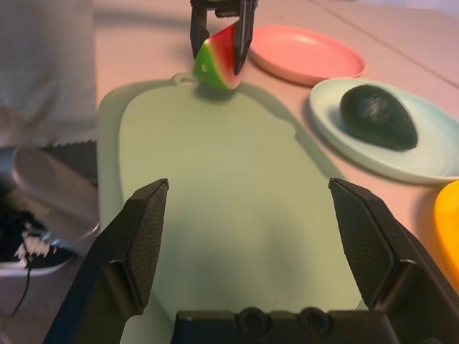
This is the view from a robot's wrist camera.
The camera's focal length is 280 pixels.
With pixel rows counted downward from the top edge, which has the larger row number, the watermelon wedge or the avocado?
The avocado.
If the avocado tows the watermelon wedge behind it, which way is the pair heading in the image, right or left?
Right.
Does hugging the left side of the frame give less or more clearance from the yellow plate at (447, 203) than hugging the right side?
More.
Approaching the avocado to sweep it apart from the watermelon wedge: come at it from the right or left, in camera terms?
Left.
